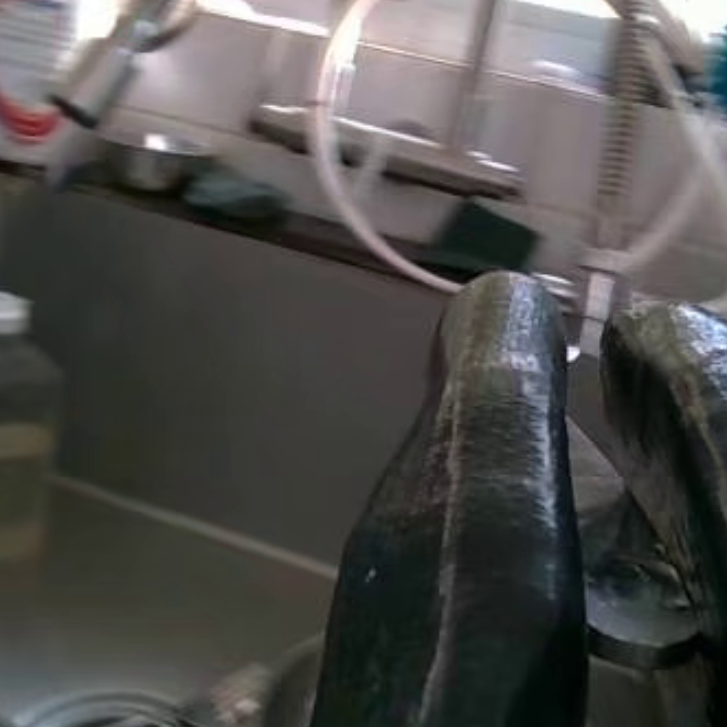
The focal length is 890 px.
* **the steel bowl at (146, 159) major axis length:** 2.8 inches.
